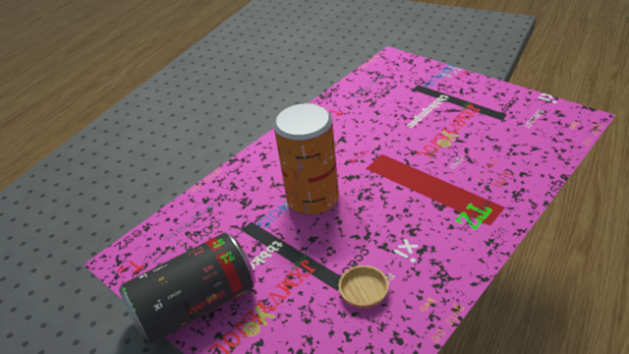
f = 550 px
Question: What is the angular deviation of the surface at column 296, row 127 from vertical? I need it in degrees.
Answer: About 90 deg.

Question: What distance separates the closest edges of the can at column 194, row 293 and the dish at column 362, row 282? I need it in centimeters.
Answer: About 8.6 cm.

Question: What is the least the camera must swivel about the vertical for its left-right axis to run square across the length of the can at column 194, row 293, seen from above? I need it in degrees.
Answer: About 62 deg.

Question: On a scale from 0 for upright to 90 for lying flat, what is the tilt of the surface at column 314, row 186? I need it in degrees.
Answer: About 0 deg.

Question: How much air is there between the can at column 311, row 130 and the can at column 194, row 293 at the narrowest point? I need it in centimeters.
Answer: About 9.6 cm.

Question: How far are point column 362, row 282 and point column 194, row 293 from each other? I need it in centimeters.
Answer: About 17.4 cm.

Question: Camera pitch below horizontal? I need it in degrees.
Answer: About 41 deg.

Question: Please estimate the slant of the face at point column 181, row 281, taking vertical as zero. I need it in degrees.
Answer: About 62 deg.

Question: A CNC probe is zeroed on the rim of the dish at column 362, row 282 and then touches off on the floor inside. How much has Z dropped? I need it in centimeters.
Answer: About 0.9 cm.

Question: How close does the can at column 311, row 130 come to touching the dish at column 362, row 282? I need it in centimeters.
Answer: About 9.8 cm.

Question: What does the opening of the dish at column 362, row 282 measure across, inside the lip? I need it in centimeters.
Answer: About 4.6 cm.

